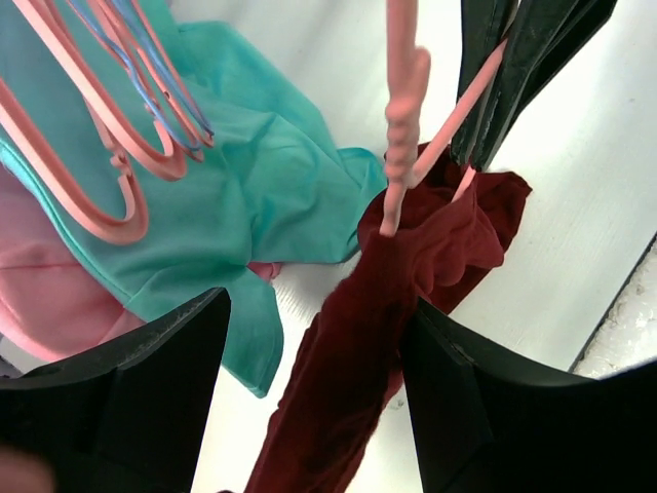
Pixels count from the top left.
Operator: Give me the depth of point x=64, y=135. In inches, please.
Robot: 10.0 inches
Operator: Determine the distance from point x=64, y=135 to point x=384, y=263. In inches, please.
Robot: 9.5 inches
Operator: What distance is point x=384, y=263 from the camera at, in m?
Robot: 0.122 metres
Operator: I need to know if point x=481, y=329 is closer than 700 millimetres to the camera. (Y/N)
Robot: Y
